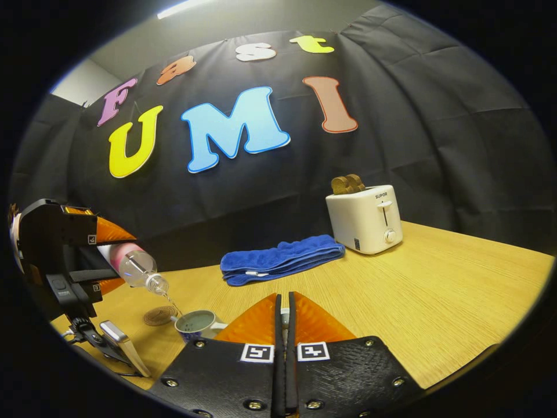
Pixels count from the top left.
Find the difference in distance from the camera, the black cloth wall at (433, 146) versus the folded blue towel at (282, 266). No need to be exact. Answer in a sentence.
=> The black cloth wall at (433, 146) is farther by 12 cm.
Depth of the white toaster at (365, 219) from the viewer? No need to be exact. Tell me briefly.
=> Roughly 38 cm.
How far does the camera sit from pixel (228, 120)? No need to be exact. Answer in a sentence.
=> The depth is 62 cm.
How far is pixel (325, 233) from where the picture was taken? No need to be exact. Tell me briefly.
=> Looks like 63 cm.
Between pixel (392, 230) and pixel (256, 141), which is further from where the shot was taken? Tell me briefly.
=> Pixel (256, 141).
